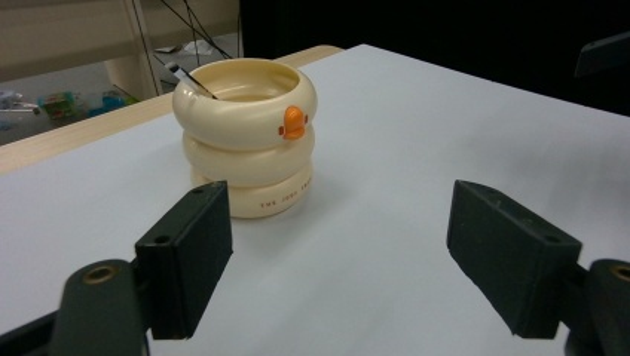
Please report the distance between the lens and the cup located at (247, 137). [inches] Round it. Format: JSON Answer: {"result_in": 8}
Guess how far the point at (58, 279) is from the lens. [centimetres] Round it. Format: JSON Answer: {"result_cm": 20}
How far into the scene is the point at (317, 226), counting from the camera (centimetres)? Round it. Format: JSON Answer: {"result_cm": 25}
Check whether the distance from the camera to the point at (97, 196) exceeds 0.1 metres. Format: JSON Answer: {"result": true}
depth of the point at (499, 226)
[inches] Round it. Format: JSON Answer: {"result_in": 3}
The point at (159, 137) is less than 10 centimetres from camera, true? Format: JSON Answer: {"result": false}
